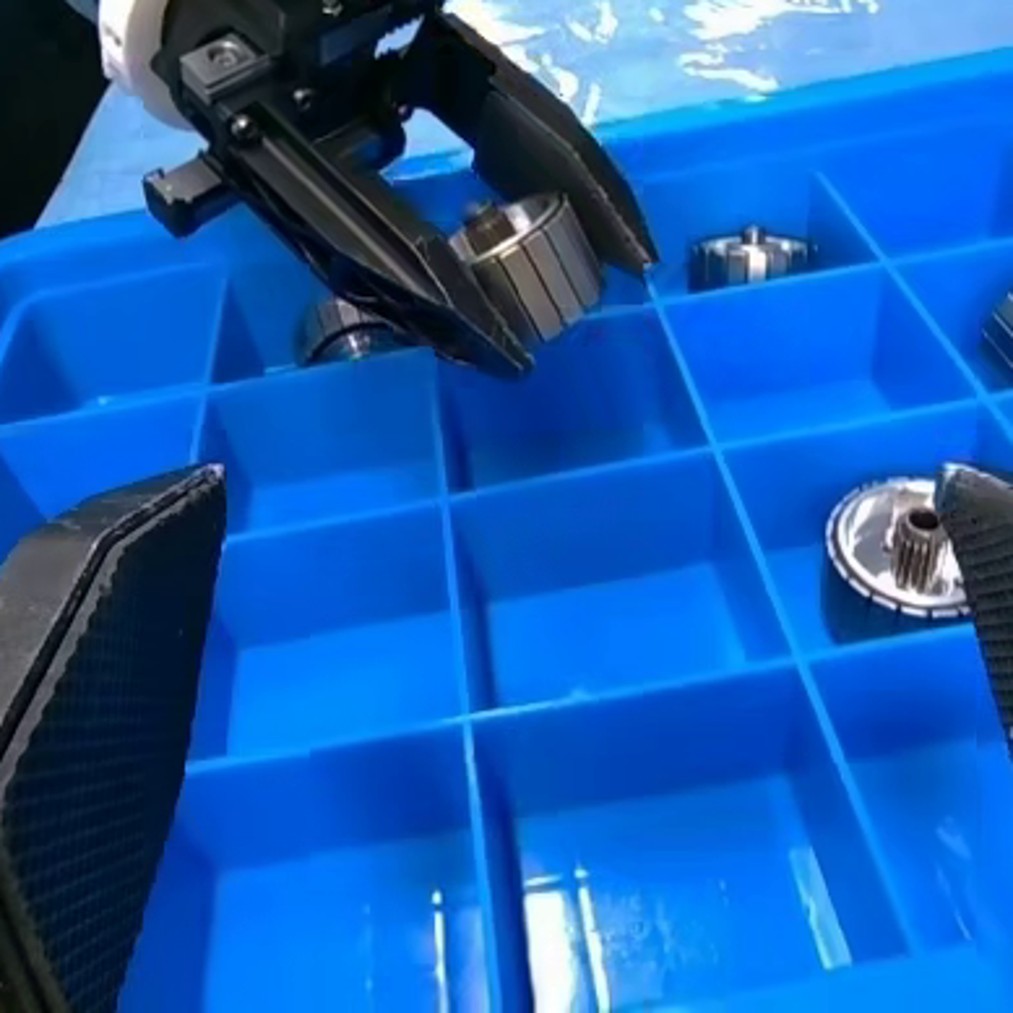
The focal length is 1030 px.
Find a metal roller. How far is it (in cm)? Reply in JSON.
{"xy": [524, 251], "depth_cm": 18.8}
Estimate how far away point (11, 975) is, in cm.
6.0
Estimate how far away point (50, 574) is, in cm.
7.3
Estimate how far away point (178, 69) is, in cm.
19.7
